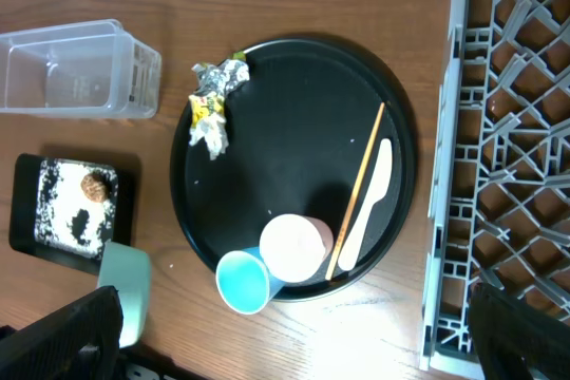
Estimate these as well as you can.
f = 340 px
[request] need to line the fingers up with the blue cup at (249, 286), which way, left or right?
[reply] left
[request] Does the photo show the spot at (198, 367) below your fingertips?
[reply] yes
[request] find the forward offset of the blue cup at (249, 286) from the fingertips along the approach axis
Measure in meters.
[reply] 0.264
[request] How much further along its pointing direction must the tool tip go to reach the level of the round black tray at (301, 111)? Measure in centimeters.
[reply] 40.6
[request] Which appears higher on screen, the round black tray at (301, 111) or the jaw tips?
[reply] the round black tray at (301, 111)
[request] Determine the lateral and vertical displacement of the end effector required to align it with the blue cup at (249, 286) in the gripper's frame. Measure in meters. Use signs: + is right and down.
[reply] -0.058, 0.216
